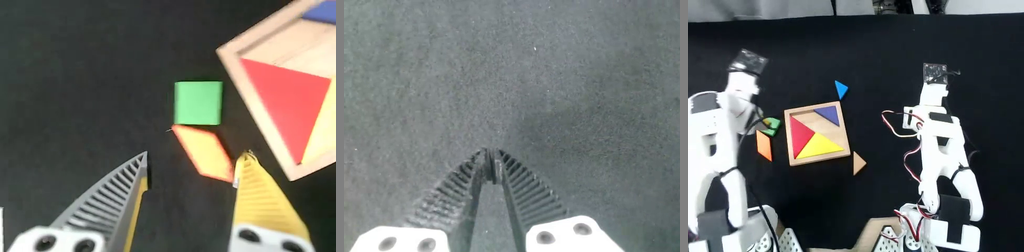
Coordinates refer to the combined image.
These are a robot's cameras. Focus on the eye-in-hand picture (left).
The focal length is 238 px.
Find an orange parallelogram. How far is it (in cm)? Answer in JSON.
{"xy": [204, 153], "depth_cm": 19.4}
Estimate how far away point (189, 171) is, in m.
0.206
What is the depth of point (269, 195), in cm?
9.4
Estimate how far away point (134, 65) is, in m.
0.215
